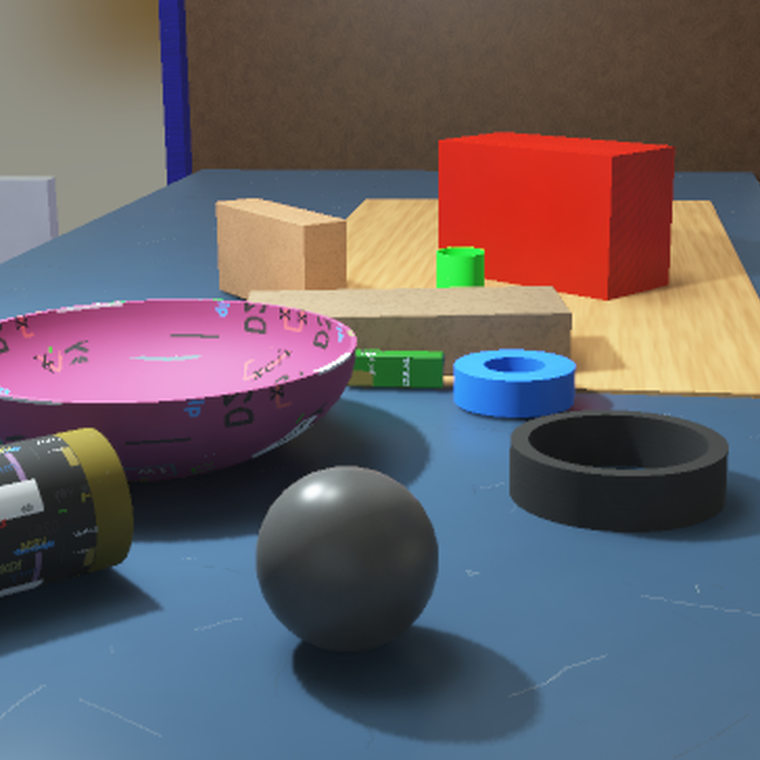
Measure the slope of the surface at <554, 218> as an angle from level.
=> 90 deg
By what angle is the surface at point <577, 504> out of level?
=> 90 deg
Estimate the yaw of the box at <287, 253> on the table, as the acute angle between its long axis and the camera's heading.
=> 33 deg
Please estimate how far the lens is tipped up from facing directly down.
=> 74 deg
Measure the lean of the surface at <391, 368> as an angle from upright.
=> 1 deg
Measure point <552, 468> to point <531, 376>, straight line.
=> 14.6 cm
